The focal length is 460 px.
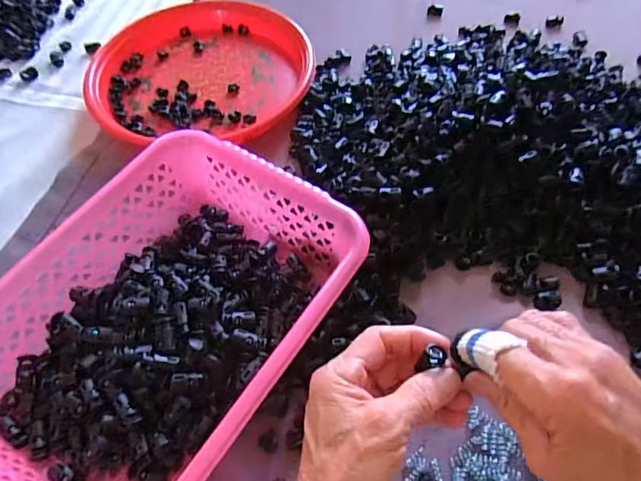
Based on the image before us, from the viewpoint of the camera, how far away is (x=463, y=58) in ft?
1.707

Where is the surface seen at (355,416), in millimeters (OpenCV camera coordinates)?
(18, 88, 231)

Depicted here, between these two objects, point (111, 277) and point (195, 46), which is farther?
point (195, 46)

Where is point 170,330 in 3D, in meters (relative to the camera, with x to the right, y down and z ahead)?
(-0.115, 0.069, 0.360)

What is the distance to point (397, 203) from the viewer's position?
401 millimetres

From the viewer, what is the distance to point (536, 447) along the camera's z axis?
216 millimetres

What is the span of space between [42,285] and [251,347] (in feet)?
0.570

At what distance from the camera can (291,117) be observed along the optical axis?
1.685 ft

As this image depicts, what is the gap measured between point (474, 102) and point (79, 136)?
436 millimetres

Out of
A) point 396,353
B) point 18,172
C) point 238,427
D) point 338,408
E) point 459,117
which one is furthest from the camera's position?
point 18,172

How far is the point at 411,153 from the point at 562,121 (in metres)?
0.143

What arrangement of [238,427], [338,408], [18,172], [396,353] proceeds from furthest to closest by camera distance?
[18,172] → [238,427] → [396,353] → [338,408]

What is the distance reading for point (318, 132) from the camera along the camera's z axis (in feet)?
1.605

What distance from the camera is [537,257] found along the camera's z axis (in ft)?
1.319

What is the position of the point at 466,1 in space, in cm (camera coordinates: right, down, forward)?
(19.8, -32.3, 62.4)

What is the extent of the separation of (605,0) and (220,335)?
64.9 cm

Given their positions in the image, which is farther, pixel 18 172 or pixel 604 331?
pixel 18 172

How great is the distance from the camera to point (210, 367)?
35.2 centimetres

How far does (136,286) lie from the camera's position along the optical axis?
15.35 inches

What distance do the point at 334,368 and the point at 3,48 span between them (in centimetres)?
64.2

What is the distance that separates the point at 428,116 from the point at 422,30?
0.748 feet

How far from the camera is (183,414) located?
342 mm
